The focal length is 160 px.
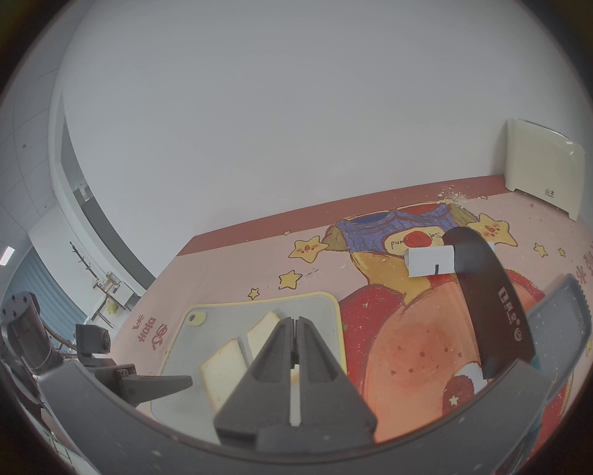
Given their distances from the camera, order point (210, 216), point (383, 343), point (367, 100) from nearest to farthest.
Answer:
1. point (383, 343)
2. point (367, 100)
3. point (210, 216)

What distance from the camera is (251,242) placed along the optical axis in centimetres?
36.1

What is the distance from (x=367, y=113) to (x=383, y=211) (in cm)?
19.7

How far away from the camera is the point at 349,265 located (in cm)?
21.1

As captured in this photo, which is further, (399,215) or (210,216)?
(210,216)

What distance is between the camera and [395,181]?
1.035 ft

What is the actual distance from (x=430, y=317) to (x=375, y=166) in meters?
0.304

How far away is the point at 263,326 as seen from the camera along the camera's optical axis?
0.165 metres

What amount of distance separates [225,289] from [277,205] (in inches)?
9.89

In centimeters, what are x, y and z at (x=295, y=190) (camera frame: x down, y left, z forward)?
(-11.6, 0.0, 38.4)

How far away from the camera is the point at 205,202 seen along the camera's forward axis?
18.02 inches

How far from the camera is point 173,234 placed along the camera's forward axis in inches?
23.51

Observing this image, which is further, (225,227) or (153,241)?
(153,241)

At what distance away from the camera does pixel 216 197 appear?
1.436 ft

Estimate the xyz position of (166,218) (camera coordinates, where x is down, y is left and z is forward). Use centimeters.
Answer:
(-8.2, 53.5, 54.5)

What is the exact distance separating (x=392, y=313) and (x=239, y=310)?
193mm

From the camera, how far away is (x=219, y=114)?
0.293 meters
